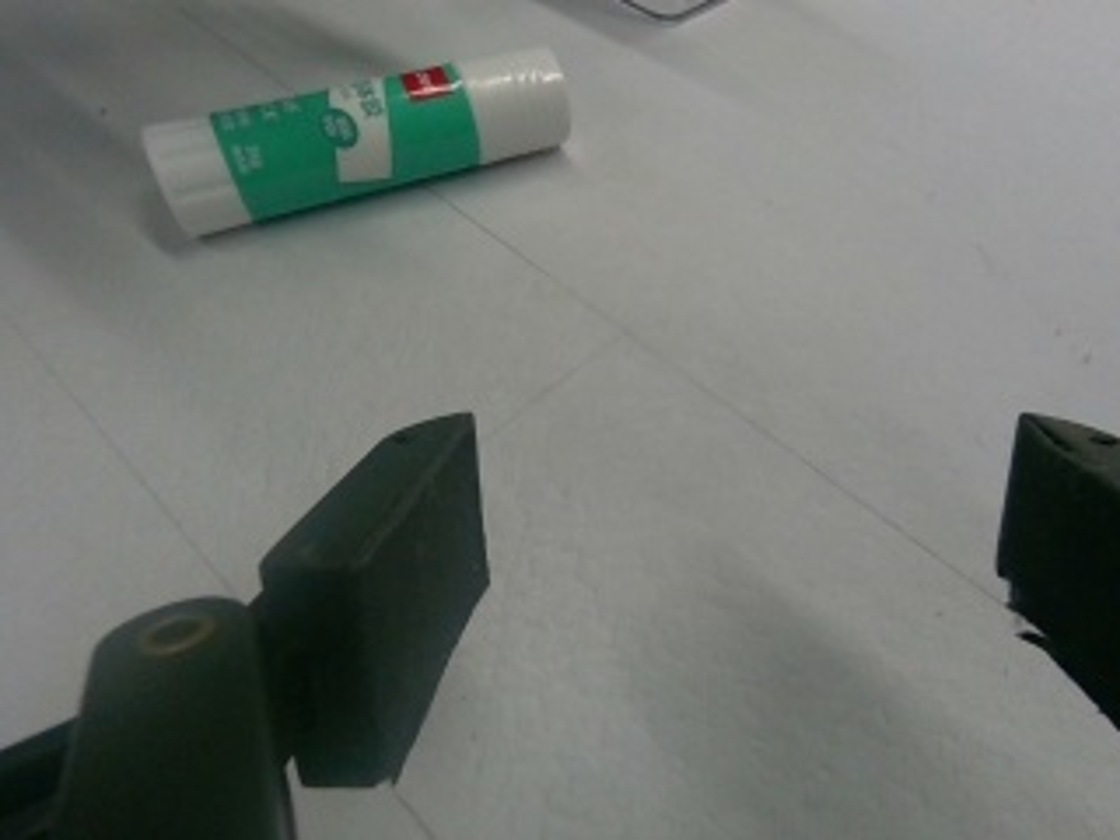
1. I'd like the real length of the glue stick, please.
9.6 centimeters
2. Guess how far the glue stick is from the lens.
17.3 centimeters
